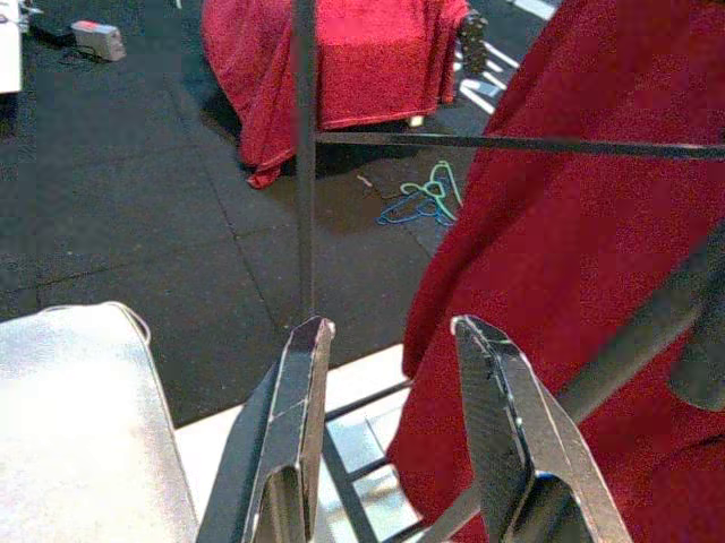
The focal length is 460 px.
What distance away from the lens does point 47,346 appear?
56.4 centimetres

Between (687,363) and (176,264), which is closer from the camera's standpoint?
(687,363)

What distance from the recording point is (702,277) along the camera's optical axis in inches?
5.60

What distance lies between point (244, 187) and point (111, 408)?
95.0 centimetres

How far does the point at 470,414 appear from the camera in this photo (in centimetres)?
9.4

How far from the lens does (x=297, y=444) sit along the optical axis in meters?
0.069

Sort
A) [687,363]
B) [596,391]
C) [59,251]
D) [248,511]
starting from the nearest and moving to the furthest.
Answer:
1. [248,511]
2. [687,363]
3. [596,391]
4. [59,251]

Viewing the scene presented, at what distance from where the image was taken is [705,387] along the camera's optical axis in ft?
0.463

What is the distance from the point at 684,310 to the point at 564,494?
116mm

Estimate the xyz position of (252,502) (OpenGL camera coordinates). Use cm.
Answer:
(-1.6, -3.2, -6.2)

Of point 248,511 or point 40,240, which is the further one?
point 40,240

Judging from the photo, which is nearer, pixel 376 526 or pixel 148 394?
pixel 148 394

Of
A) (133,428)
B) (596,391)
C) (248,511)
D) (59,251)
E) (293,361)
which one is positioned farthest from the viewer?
(59,251)

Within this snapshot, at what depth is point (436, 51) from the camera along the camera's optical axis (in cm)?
126.4

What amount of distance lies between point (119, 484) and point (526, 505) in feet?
1.703

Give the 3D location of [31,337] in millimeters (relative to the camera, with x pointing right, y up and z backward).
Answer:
(-425, -85, -571)

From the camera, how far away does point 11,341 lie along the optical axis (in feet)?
1.852

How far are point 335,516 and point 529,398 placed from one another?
0.821 m

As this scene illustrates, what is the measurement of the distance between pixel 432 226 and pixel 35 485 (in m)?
1.074

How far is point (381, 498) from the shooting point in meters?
0.816

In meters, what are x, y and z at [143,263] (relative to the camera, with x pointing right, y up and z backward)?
(-0.554, 0.019, -1.123)

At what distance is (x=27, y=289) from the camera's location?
1029 millimetres

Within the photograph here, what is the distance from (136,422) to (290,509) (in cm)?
53.8
